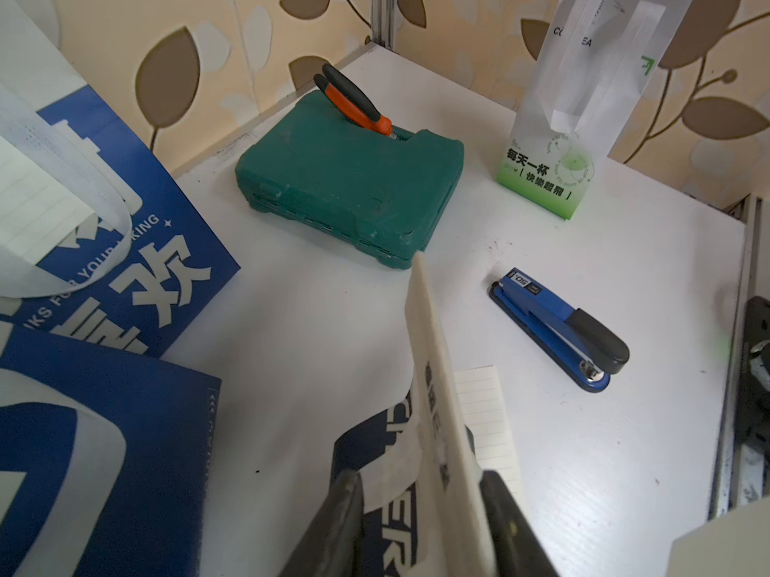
What distance separates the lined slip at pixel (14,211) from the camera? Roughly is fine.
Estimated at 0.22 m.
teleop check: sideways distance from claw to the lined slip at pixel (14,211)? Roughly is fine.
About 0.26 m left.
In the wrist cam, what up/down offset separates the end effector's pointing axis from the lined slip at pixel (14,211)? Roughly is fine.
About 0.03 m up.
How far must the arm move sideways so the gripper is aligned with the blue stapler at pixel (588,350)? Roughly is fine.
It comes to 0.17 m right.
Along the approach direction, how far is the blue stapler past the fingertips? Roughly is fine.
The blue stapler is 0.22 m ahead.
